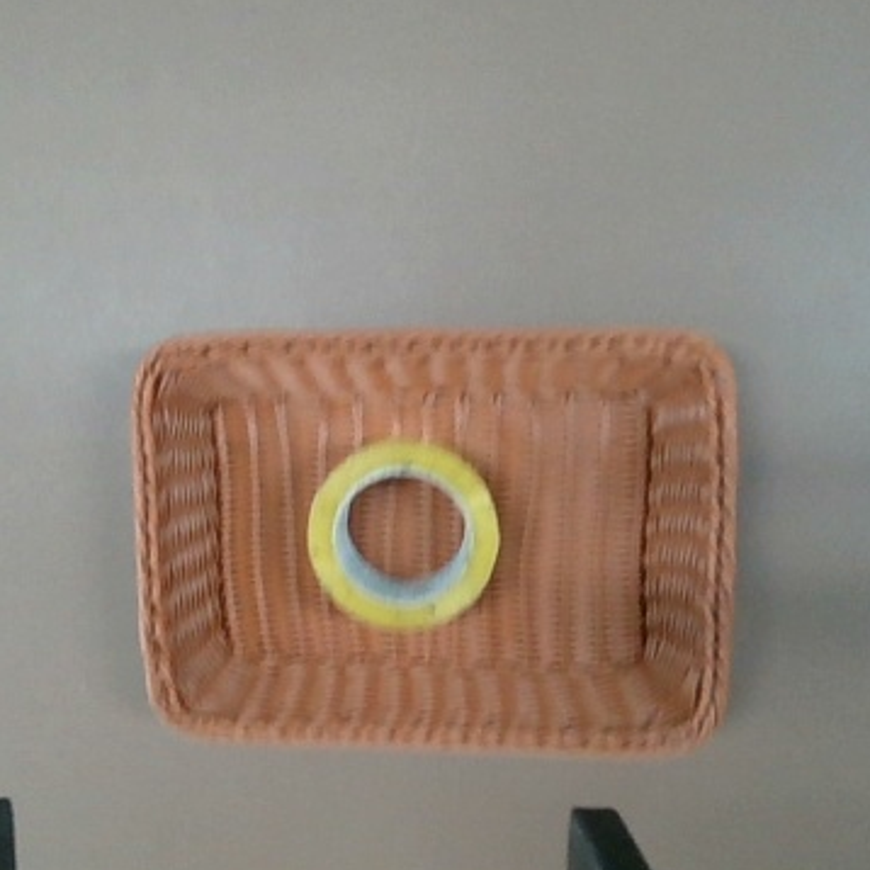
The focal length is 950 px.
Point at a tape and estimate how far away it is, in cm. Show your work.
Position in the image: (397, 603)
Edges: (309, 534), (499, 534)
Size in pixels = 499 - 309 = 190 px
Physical size: about 11.4 cm
Depth = focal length * physical size / size in pixels = 950 * 11.4 / 190 = 57.0 cm
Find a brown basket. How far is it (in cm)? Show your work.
Position in the image: (591, 650)
Edges: (139, 541), (732, 541)
Size in pixels = 732 - 139 = 593 px
Physical size: about 34.4 cm
Depth = focal length * physical size / size in pixels = 950 * 34.4 / 593 = 55.1 cm
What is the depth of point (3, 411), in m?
0.633
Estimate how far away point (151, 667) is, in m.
0.580
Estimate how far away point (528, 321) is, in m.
0.588
